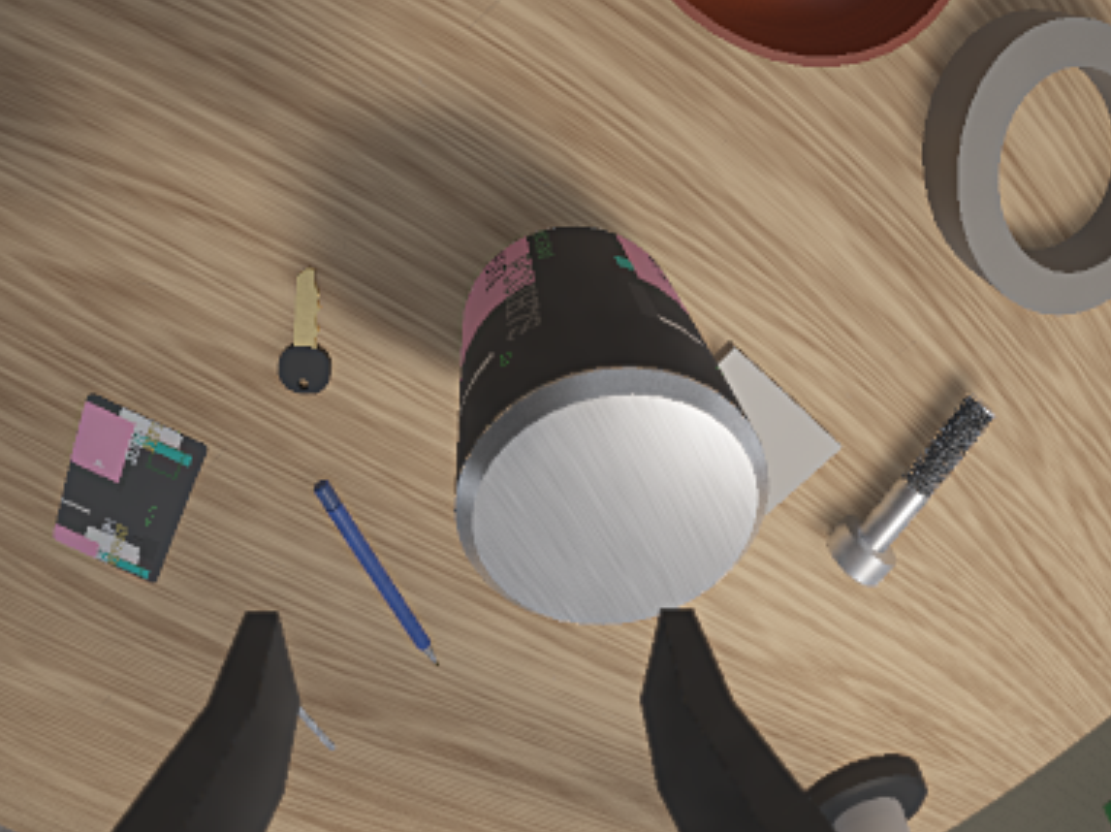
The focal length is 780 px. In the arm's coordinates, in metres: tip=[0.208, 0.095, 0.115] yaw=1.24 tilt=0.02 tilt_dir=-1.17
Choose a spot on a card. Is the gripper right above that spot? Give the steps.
Card: pixel (126, 487)
Where the gripper would land: (472, 476)
Error right in the image ≈ -0.146 m
Error up in the image ≈ -0.078 m
Image right, in the arm's axes = (cos(yaw), sin(yaw)) = (cos(1.24), sin(1.24)) = (0.325, 0.946)
Image up, in the arm's axes = (-sin(yaw), cos(yaw)) = (-0.946, 0.325)
Move = error right * image right + error up * image up = -0.146 * (0.325, 0.946) + (-0.078) * (-0.946, 0.325) = (0.026, -0.163) m
New position = tip + move = (0.208, 0.095) + (0.026, -0.163) = (0.234, -0.068) m
Length of the move = sqrt(0.026^2 + (-0.163)^2) = 0.165 m
Lined up (within 0.02 m)? 0.165 >= 0.02, so no
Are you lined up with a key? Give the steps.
Key: pixel (303, 344)
Where the gripper would land: (472, 476)
Error right in the image ≈ -0.060 m
Error up in the image ≈ -0.016 m, after correcting for the viewing angle (in raw pixels, the point is above the landing spot)
Image right, in the arm's axes = (cos(yaw), sin(yaw)) = (cos(1.24), sin(1.24)) = (0.325, 0.946)
Image up, in the arm's axes = (-sin(yaw), cos(yaw)) = (-0.946, 0.325)
Move = error right * image right + error up * image up = -0.060 * (0.325, 0.946) + (-0.016) * (-0.946, 0.325) = (-0.004, -0.062) m
New position = tip + move = (0.208, 0.095) + (-0.004, -0.062) = (0.204, 0.033) m
Length of the move = sqrt((-0.004)^2 + (-0.062)^2) = 0.062 m
Lined up (within 0.02 m)? 0.062 >= 0.02, so no
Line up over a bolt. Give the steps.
Bolt: pixel (905, 498)
Where the gripper would land: (472, 476)
Error right in the image ≈ 0.173 m
Error up in the image ≈ -0.069 m
Image right, in the arm's axes = (cos(yaw), sin(yaw)) = (cos(1.24), sin(1.24)) = (0.325, 0.946)
Image up, in the arm's axes = (-sin(yaw), cos(yaw)) = (-0.946, 0.325)
Move = error right * image right + error up * image up = 0.173 * (0.325, 0.946) + (-0.069) * (-0.946, 0.325) = (0.121, 0.141) m
New position = tip + move = (0.208, 0.095) + (0.121, 0.141) = (0.329, 0.236) m
Length of the move = sqrt(0.121^2 + 0.141^2) = 0.186 m
Lined up already (within 0.02 m)? 0.186 >= 0.02, so no
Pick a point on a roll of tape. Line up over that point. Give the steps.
Roll of tape: pixel (978, 129)
Where the gripper would land: (472, 476)
Error right in the image ≈ 0.157 m
Error up in the image ≈ 0.078 m
Image right, in the arm's axes = (cos(yaw), sin(yaw)) = (cos(1.24), sin(1.24)) = (0.325, 0.946)
Image up, in the arm's axes = (-sin(yaw), cos(yaw)) = (-0.946, 0.325)
Move = error right * image right + error up * image up = 0.157 * (0.325, 0.946) + 0.078 * (-0.946, 0.325) = (-0.023, 0.174) m
New position = tip + move = (0.208, 0.095) + (-0.023, 0.174) = (0.185, 0.269) m
Length of the move = sqrt((-0.023)^2 + 0.174^2) = 0.176 m
Lined up already (within 0.02 m)? 0.176 >= 0.02, so no
